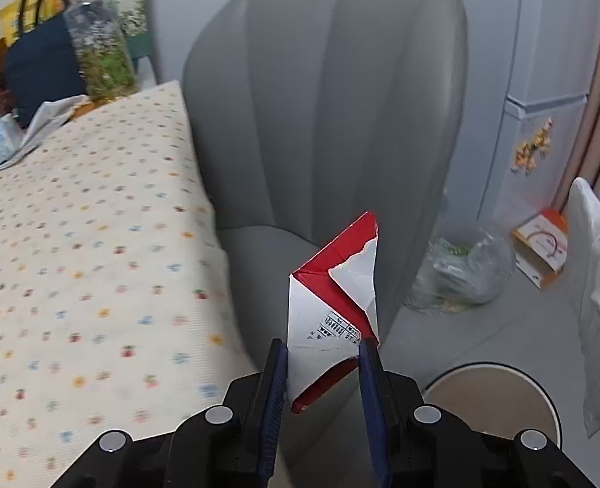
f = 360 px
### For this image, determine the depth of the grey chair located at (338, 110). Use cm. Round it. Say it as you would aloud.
Forty-seven centimetres.

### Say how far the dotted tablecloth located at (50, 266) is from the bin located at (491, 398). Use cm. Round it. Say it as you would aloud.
Sixty-two centimetres.

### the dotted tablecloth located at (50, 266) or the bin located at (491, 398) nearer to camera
The dotted tablecloth.

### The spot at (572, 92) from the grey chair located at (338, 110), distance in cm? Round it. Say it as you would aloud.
Eighty-two centimetres.

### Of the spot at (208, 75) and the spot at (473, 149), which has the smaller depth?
The spot at (208, 75).

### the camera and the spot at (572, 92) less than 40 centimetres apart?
No.

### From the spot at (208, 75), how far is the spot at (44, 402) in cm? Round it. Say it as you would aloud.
Fifty-three centimetres.

